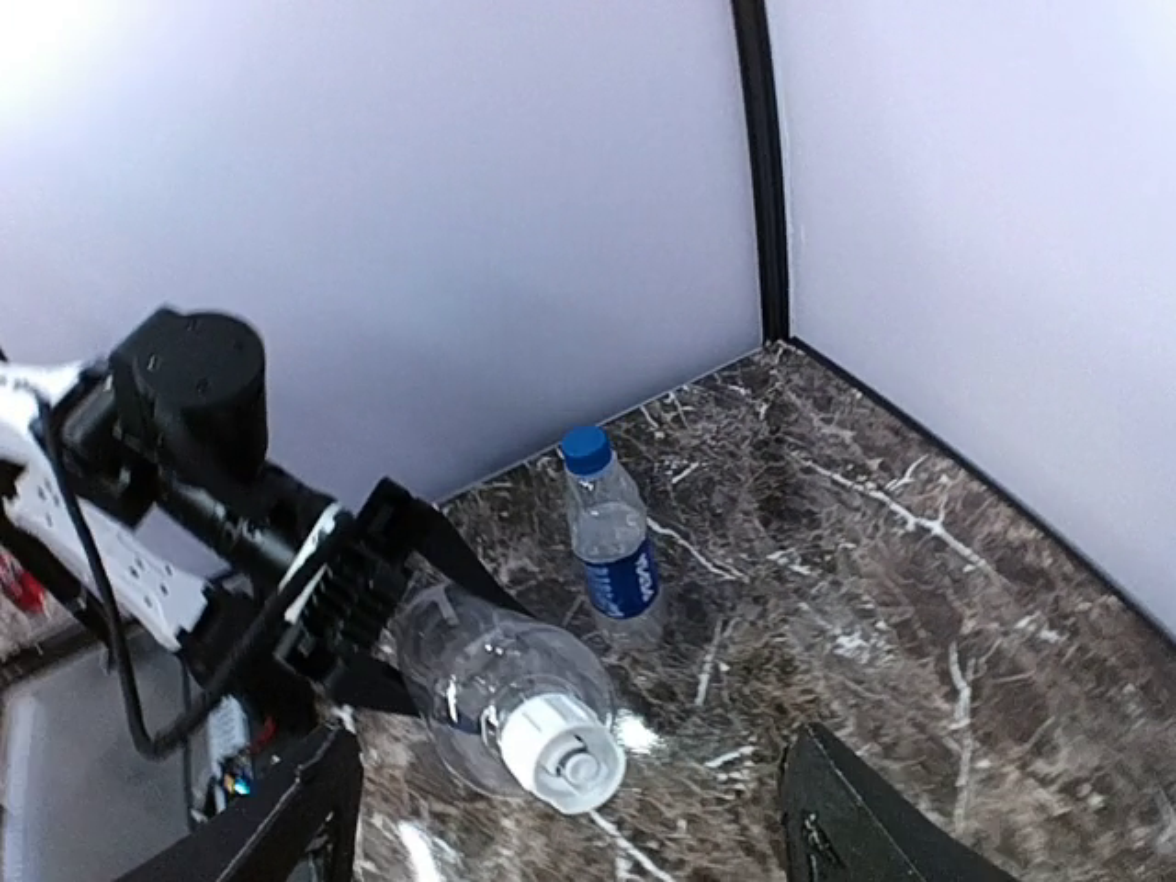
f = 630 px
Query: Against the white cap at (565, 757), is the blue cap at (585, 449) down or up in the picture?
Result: Up.
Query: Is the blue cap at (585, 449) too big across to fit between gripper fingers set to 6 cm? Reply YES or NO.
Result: NO.
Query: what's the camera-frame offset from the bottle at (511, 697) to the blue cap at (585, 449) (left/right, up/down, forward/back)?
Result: 3 cm right, 8 cm up and 20 cm forward.
